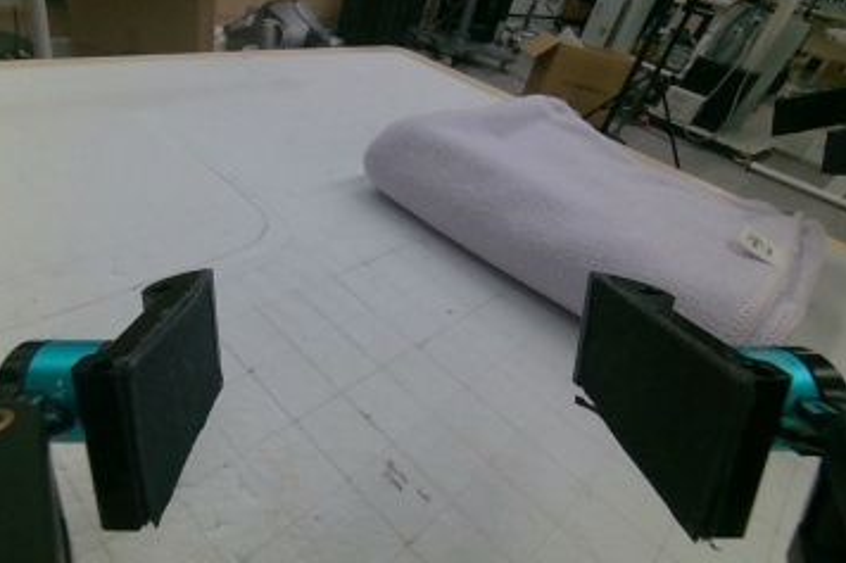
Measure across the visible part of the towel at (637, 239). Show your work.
Physical span ≈ 19.0 cm
Endpoints: (392, 124), (798, 315)
Span in pixels = √((798 − 392)² + (315 − 124)²) = 449 px
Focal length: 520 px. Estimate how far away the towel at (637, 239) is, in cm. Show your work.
Distance from the camera = focal length × physical span / span in pixels = 520 × 19.0 / 449 = 22.0 cm
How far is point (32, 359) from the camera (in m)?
0.07
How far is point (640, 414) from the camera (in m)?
0.08
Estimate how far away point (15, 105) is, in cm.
28.5
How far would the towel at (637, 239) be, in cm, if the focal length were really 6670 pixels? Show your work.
Distance from the camera = focal length × physical span / span in pixels = 6670 × 19.0 / 449 = 282.2 cm
